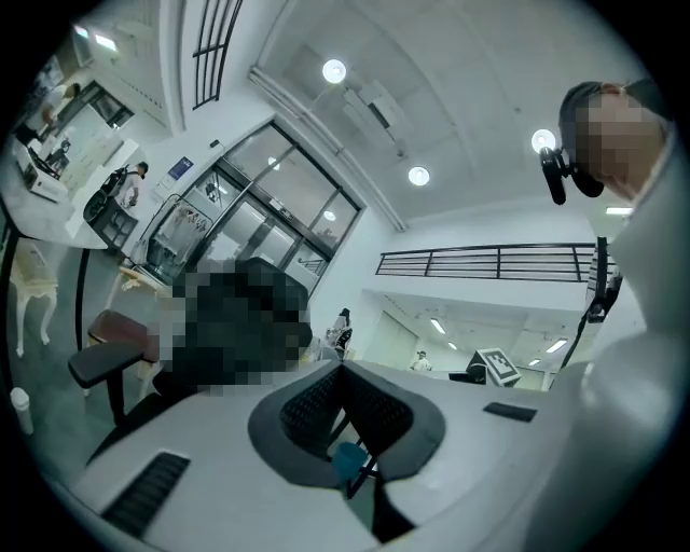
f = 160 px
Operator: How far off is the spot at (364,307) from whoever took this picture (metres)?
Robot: 4.63 m
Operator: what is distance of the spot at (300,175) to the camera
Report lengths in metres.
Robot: 3.72 m
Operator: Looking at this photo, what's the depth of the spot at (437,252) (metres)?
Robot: 3.59 m
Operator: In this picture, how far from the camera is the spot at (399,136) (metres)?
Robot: 2.97 m
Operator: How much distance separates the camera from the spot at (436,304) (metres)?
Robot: 3.31 m
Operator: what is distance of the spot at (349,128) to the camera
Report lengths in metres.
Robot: 3.67 m
